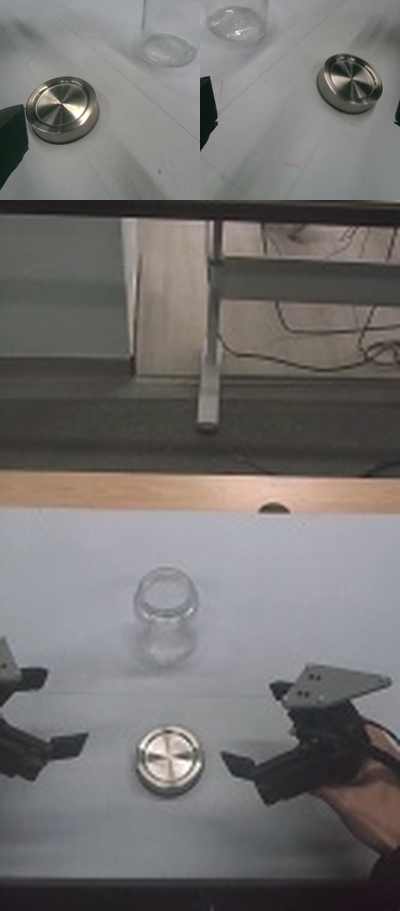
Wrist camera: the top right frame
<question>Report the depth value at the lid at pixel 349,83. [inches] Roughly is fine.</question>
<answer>~8 inches</answer>
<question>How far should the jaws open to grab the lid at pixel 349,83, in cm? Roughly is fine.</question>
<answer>~7 centimetres</answer>
